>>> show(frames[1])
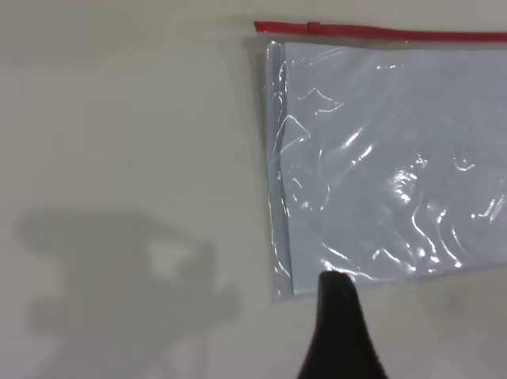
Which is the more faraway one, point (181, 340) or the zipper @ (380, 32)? The zipper @ (380, 32)
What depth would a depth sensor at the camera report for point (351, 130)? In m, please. Approximately 0.44 meters
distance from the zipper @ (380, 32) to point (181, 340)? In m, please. Approximately 0.33 meters
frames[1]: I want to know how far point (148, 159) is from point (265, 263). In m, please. Approximately 0.13 meters
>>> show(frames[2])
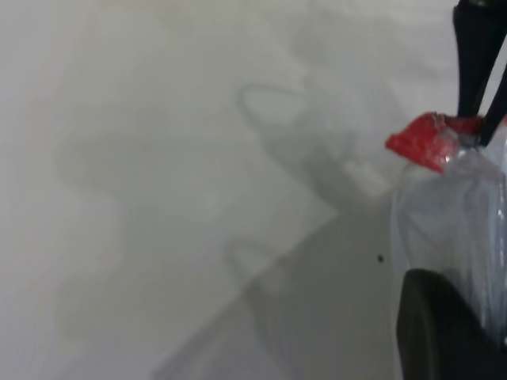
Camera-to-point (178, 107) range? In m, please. Approximately 0.30 meters
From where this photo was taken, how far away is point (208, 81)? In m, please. Approximately 0.32 meters
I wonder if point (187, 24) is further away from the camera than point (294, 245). Yes
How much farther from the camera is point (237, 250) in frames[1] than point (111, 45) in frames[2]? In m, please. 0.10 meters
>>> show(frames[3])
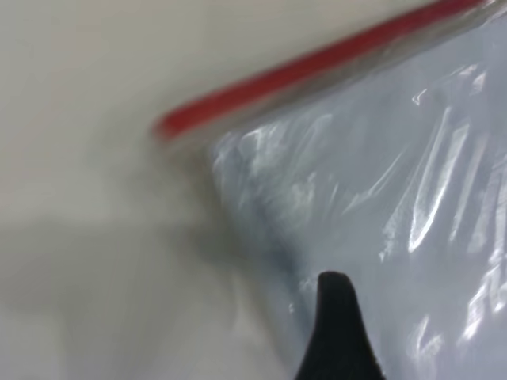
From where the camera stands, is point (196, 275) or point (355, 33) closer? Point (196, 275)
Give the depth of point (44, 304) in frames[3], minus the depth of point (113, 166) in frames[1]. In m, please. -0.21 meters
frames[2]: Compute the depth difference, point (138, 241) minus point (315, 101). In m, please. Approximately -0.08 meters
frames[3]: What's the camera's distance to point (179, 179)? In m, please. Approximately 0.20 meters
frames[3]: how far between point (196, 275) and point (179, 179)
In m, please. Approximately 0.04 meters
